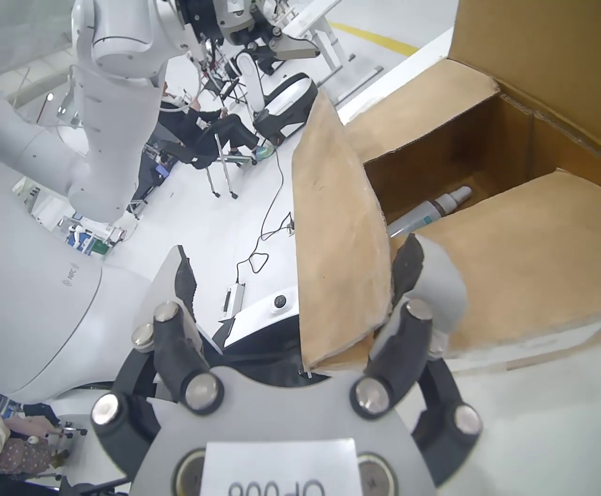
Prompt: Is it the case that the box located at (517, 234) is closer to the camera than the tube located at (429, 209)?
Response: yes

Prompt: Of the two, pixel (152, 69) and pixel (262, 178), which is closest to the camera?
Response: pixel (152, 69)

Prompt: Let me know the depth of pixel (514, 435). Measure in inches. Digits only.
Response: 7.2

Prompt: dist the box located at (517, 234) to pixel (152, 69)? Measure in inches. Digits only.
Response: 16.9

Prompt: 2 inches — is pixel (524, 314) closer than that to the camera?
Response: no

